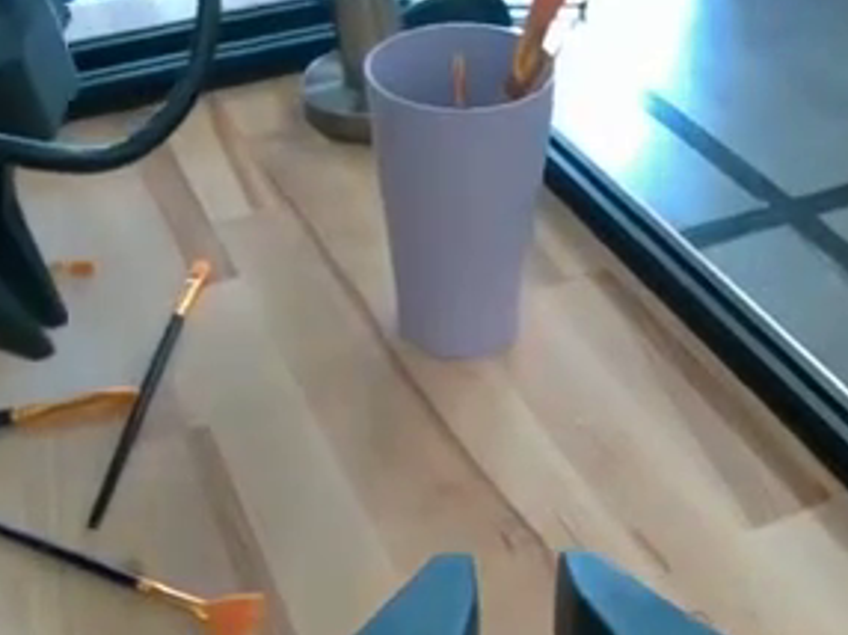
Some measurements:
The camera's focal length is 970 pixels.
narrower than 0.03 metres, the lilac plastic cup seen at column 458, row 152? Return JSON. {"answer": false}
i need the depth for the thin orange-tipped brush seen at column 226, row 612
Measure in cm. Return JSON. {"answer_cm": 35.5}
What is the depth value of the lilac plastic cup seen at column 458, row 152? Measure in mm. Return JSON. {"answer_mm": 369}
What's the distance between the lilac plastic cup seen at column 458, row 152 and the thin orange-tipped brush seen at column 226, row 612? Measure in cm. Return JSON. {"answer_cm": 19.4}
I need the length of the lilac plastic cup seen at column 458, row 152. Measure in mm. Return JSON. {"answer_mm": 142}
